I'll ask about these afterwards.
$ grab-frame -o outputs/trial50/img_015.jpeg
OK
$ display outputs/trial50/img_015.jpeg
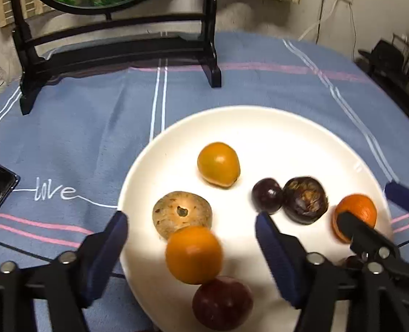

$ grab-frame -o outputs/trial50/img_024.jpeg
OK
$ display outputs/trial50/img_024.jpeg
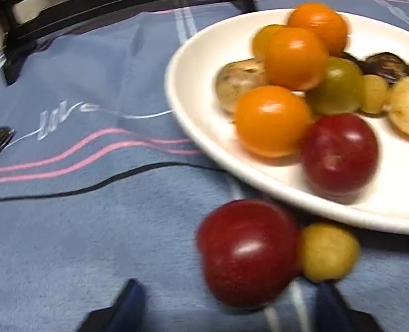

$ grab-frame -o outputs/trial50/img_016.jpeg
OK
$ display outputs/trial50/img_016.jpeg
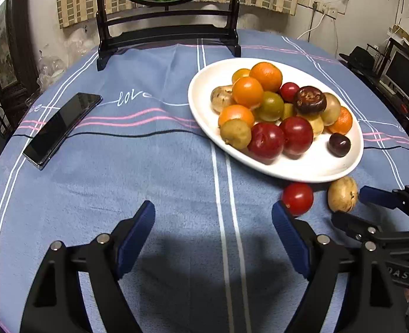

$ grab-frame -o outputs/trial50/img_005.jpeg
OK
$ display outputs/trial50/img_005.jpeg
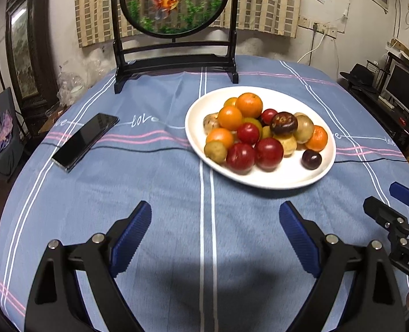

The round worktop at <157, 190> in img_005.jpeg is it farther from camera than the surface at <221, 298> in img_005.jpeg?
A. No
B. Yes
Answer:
B. Yes
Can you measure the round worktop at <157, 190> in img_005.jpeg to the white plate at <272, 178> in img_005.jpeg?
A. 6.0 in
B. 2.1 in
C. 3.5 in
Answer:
A. 6.0 in
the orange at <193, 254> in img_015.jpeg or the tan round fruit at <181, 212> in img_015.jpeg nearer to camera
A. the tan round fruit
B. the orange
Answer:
B. the orange
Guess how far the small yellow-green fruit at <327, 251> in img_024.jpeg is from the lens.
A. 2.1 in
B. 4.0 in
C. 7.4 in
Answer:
B. 4.0 in
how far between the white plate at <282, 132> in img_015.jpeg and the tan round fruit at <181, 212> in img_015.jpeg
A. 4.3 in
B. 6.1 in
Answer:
B. 6.1 in
